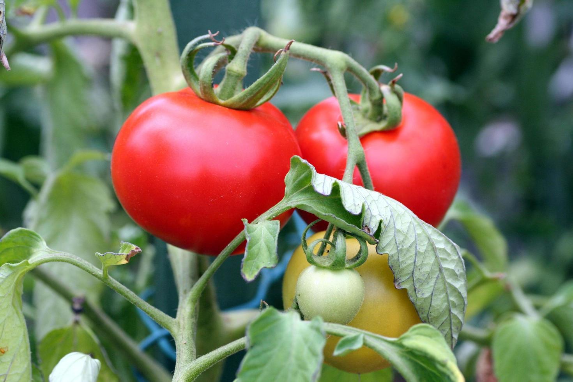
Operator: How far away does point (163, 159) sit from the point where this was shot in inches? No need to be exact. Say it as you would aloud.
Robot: fourteen inches
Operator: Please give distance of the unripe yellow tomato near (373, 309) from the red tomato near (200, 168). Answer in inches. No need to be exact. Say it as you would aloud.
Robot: three inches
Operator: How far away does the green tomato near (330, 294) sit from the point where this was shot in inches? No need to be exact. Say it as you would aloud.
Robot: twelve inches
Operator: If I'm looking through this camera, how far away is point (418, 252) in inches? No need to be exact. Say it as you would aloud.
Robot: thirteen inches
